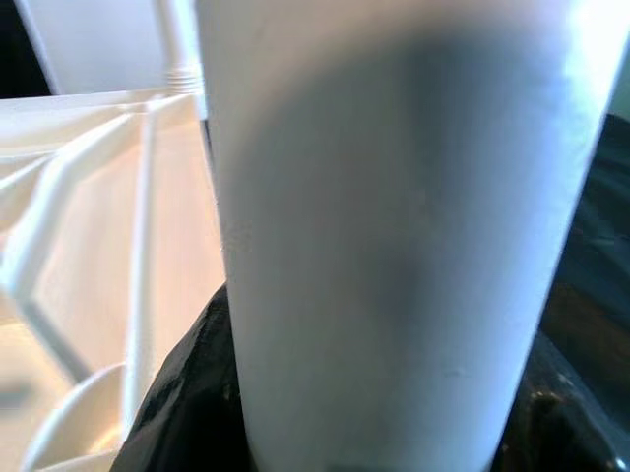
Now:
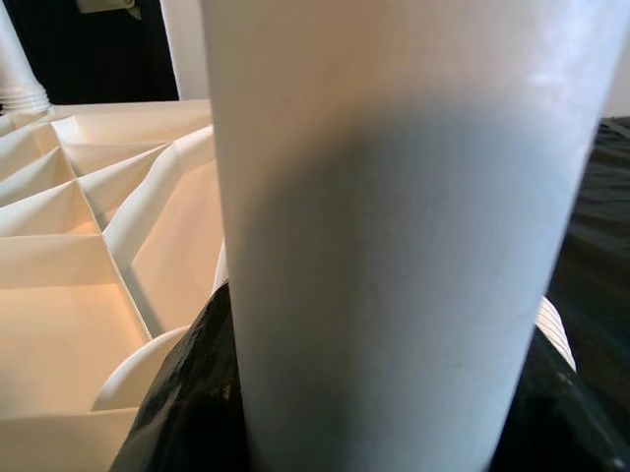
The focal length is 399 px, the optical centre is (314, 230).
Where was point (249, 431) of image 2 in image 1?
on the gripper
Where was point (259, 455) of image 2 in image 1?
on the gripper
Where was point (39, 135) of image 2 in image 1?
out of view
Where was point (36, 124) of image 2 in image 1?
out of view
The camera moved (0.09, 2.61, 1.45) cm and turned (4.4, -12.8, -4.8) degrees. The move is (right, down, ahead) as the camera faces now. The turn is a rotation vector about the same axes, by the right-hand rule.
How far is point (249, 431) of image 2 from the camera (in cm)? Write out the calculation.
Match in image 1: it moves with the camera, so can't triangulate
Depth ≈ 6.1 cm
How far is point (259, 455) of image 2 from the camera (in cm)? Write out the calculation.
Match in image 1: it moves with the camera, so can't triangulate
Depth ≈ 6.1 cm
